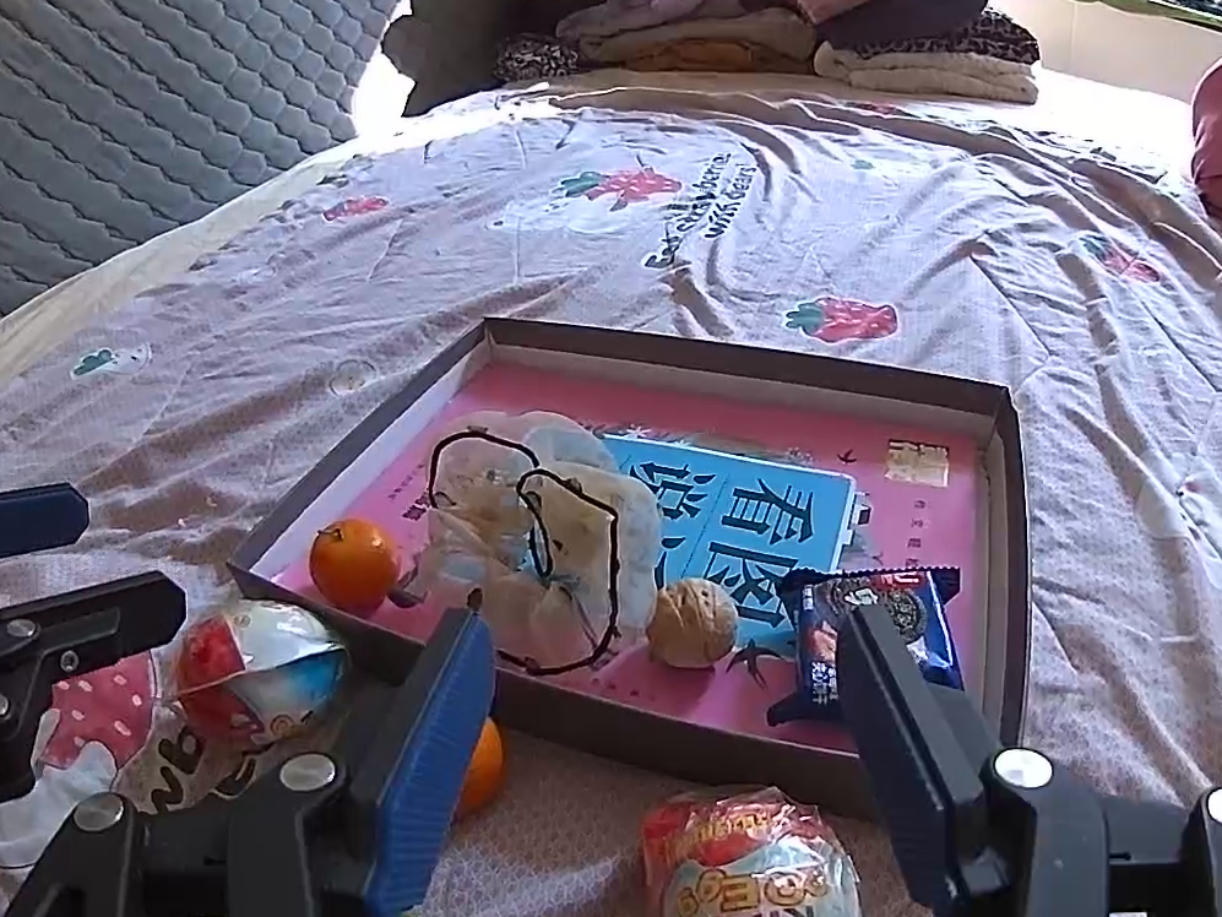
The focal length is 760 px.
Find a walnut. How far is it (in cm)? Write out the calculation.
Location: (694, 623)
Endpoints: (691, 670), (695, 579)
Size in pixels = sqrt((695 - 691)**2 + (670 - 579)**2) = 91 px
True size ~ 3.1 cm
Depth = focal length * true size / size in pixels = 760 * 3.1 / 91 = 25.9 cm
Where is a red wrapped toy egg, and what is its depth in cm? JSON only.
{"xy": [259, 672], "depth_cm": 21.0}
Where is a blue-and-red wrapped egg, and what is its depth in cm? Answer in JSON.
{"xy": [755, 915], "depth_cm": 14.6}
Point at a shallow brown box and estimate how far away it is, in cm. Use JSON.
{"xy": [1016, 553], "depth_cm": 26.9}
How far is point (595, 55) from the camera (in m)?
1.266
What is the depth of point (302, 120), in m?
0.915
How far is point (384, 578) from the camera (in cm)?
28.4
